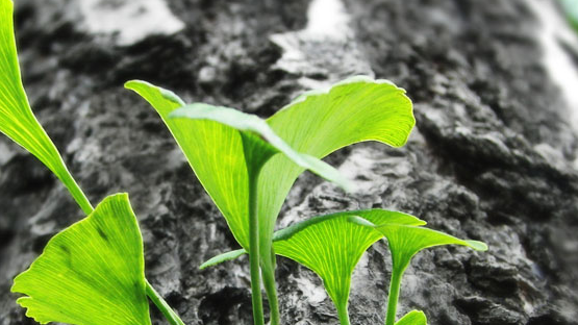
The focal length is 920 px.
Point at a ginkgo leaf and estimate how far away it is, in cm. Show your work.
Location: (302, 138)
Opposite edges: (192, 165), (410, 110)
Size in the image = √((410 − 192)² + (165 − 110)²) = 225 px
Actual size ≈ 3.9 cm
Depth = focal length × actual size / size in the image = 920 × 3.9 / 225 = 15.9 cm
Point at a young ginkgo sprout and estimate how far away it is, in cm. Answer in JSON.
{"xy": [226, 174], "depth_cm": 16.1}
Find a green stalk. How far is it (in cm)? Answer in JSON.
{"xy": [259, 300], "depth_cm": 16.3}
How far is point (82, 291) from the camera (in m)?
0.167
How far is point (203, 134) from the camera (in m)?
0.157
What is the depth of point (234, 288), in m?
0.214
